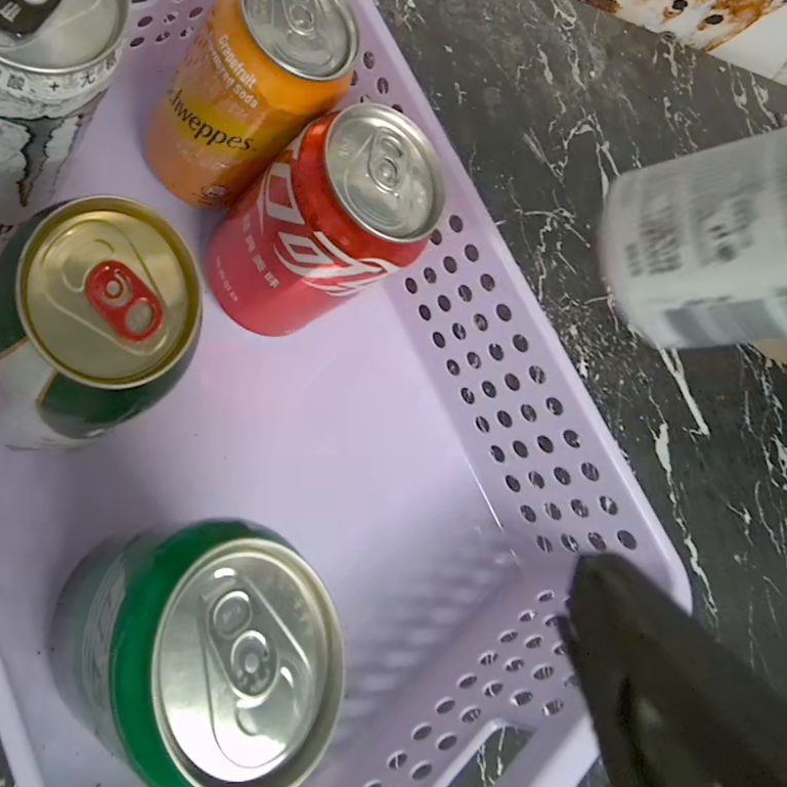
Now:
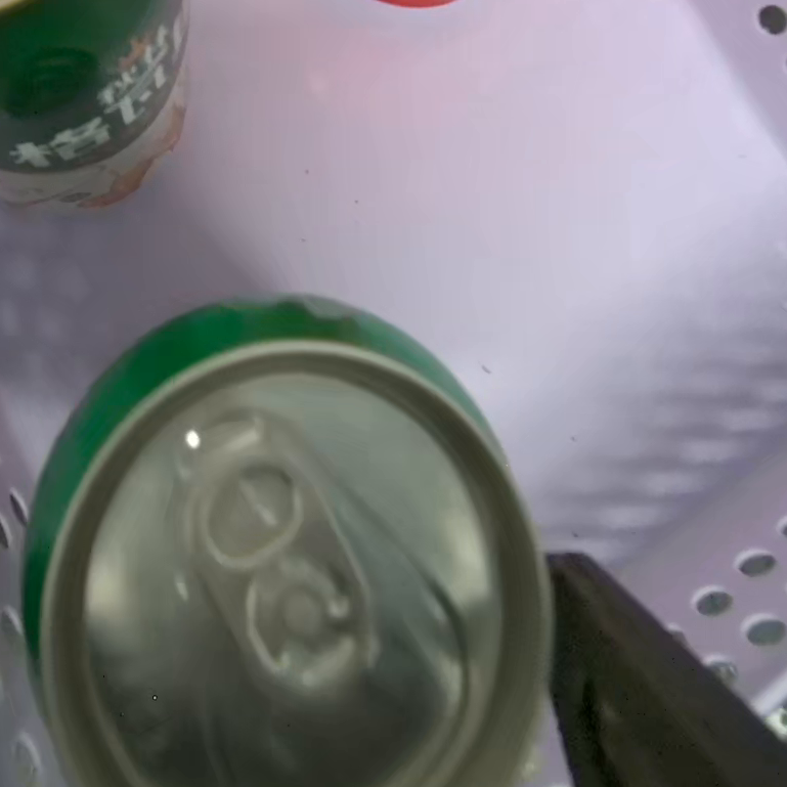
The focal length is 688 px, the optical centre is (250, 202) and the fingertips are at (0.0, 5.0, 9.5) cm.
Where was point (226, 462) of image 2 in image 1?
[221, 592]
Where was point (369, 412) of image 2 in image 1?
[279, 575]
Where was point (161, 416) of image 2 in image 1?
[199, 568]
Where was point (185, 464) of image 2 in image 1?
[205, 592]
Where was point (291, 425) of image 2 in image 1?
[248, 578]
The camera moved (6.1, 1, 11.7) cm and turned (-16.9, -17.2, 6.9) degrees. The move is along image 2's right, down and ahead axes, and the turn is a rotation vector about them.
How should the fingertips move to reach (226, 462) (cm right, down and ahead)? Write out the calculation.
Same point in image 1: (221, 592)
Lens distortion: small
With the camera's turn undone = (221, 592) rotated by (16.9, 17.2, -6.9) degrees = (457, 354)
Disparity in x = 457 - 226 = 231 px
Pixels from centre = 457 - 250 = 207 px
Depth = (focal length · move right - pixels from centre · move ahead) / disparity = (688 · 6.1 - 207 · 11.7) / 231 = (4196.8 - 2421.9) / 231 = 1774.9 / 231 = 7.7 cm
Right of the camera ≈ -0.3 cm
Down from the camera ≈ 2.7 cm
Offset = (right, down, depth) - fingertips = (-0.3, 2.7, 7.7) - (0.0, 5.0, 9.5) = (-0.3, -2.3, -1.8) cm
Is that point where the fingertips would close? no
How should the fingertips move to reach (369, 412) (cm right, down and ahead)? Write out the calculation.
Same point in image 1: (279, 575)
Lens distortion: small
With the camera's turn undone = (279, 575) rotated by (16.9, 17.2, -6.9) degrees = (513, 339)
Disparity in x = 513 - 369 = 144 px
Pixels from centre = 513 - 250 = 263 px
Depth = (focal length · move right - pixels from centre · move ahead) / disparity = (688 · 6.1 - 263 · 11.7) / 144 = (4196.8 - 3077.1) / 144 = 1119.7 / 144 = 7.8 cm
Right of the camera ≈ 1.4 cm
Down from the camera ≈ 2.2 cm
Offset = (right, down, depth) - fingertips = (1.4, 2.2, 7.8) - (0.0, 5.0, 9.5) = (1.4, -2.8, -1.7) cm
Is that point where the fingertips would close? no
